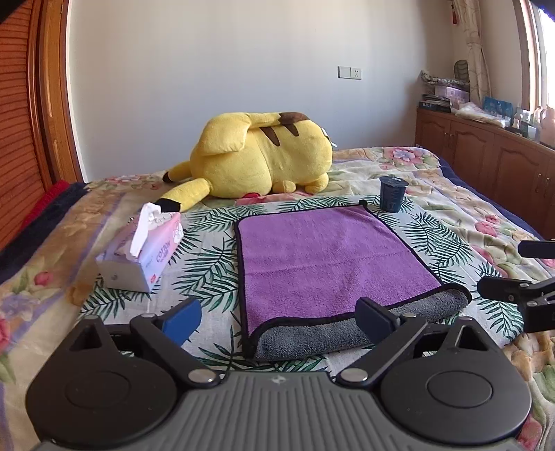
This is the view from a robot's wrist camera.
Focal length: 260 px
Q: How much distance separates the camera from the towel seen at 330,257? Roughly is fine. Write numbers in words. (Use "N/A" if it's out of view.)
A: fifteen inches
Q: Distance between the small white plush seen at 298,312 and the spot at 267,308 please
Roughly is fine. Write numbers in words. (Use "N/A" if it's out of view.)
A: N/A
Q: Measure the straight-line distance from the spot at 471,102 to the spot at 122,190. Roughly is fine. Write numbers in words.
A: seventy-nine inches
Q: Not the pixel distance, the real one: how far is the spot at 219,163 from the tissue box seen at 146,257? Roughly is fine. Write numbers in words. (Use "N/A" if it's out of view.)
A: fourteen inches
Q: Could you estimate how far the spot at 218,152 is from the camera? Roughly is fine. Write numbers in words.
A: twenty-two inches
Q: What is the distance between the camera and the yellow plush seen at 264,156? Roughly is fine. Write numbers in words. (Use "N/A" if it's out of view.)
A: twenty-five inches
